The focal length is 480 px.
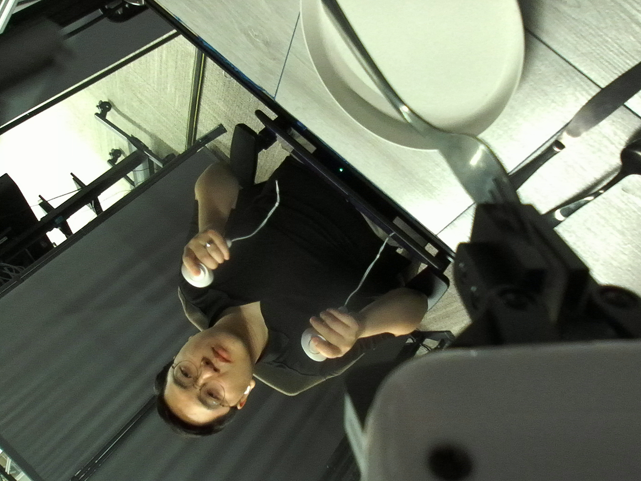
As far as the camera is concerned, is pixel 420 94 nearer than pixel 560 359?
No

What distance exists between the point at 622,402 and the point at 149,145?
2.792 meters

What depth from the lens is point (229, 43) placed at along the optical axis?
66.8cm

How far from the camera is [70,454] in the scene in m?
1.174

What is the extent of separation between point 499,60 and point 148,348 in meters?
1.194

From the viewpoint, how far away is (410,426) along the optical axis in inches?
2.89

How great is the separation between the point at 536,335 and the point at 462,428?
0.043 meters

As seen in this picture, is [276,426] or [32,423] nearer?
[32,423]

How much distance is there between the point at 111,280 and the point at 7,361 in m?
0.317

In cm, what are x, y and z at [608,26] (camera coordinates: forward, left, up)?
(38.3, -22.8, 17.0)

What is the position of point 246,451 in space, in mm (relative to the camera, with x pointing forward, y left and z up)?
(2406, 372, -1056)

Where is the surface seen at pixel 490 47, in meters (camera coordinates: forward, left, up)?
(0.449, -0.159, 0.180)

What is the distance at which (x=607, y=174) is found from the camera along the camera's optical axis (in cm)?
46.6

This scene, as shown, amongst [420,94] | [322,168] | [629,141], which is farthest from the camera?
[322,168]

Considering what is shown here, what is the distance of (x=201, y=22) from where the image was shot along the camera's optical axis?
673mm

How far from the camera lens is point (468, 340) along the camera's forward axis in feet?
0.374

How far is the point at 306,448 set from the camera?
253.3 centimetres

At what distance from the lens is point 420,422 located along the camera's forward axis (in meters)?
0.073

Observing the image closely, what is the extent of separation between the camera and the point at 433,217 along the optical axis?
2.155 feet

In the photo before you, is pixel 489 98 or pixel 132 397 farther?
pixel 132 397

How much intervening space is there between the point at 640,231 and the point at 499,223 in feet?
1.429

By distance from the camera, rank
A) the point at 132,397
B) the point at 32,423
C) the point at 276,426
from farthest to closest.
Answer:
the point at 276,426
the point at 132,397
the point at 32,423

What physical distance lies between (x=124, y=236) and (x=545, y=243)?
1.450 m
